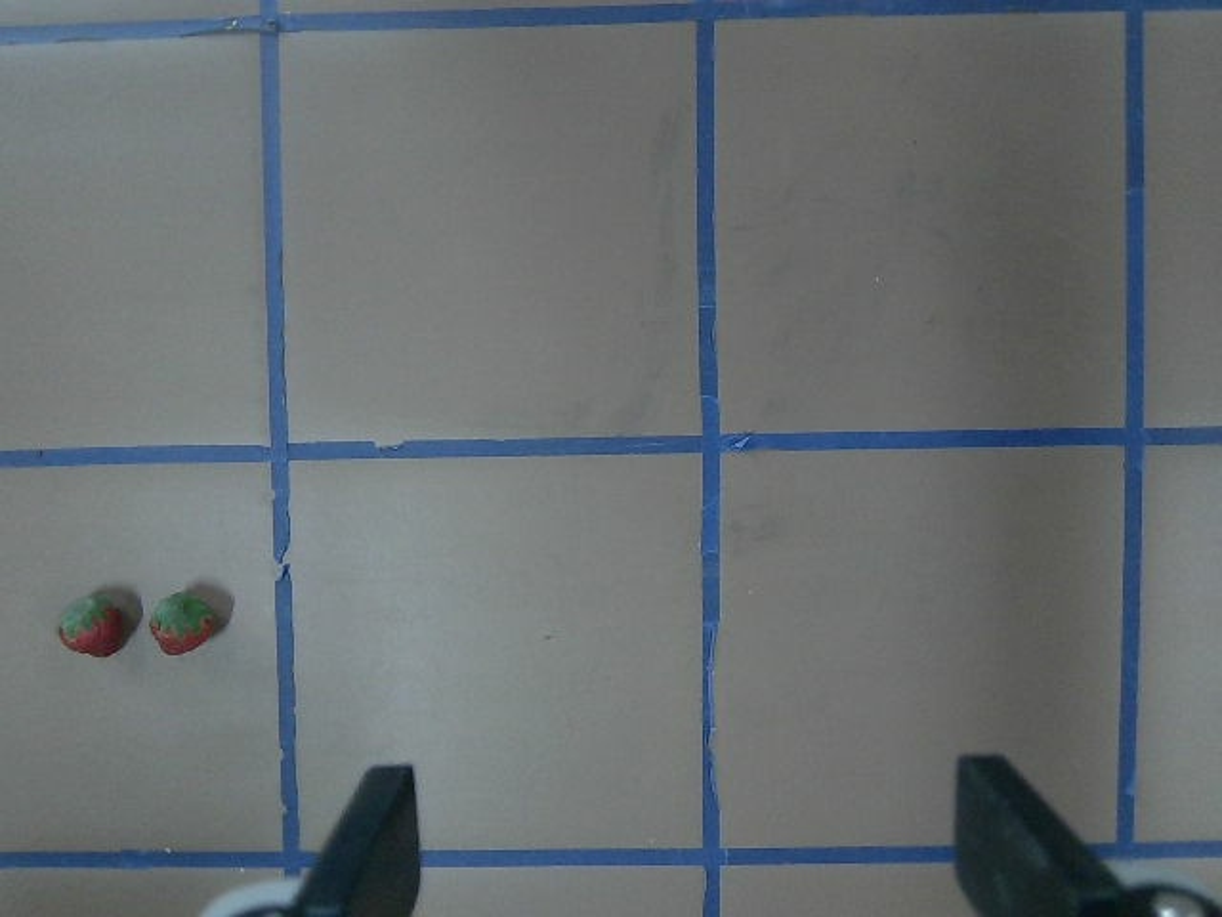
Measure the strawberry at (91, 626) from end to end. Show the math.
Real size ~ 3.2 cm
Edge pixels: (91, 597), (91, 656)
Size in the image = 656 - 597 = 59 px
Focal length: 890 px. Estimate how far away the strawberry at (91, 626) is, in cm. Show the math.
Distance = focal length * real size / size in the image = 890 * 3.2 / 59 = 48.3 cm
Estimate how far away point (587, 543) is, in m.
0.50
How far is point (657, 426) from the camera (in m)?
0.50
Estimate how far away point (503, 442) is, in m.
0.50
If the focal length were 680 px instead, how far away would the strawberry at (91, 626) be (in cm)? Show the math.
Distance = focal length * real size / size in the image = 680 * 3.2 / 59 = 36.9 cm
